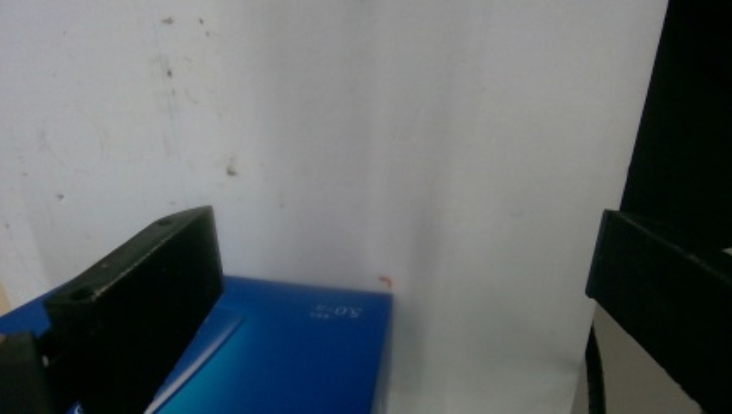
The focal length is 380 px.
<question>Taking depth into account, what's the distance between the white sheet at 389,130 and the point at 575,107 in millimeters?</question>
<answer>110 mm</answer>
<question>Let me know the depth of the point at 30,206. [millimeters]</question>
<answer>309 mm</answer>
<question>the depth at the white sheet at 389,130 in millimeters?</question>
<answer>238 mm</answer>
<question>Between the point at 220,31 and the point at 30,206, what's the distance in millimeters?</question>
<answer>229 mm</answer>
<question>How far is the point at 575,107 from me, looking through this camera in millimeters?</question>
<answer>217 mm</answer>
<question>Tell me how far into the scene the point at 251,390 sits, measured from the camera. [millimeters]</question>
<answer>195 mm</answer>
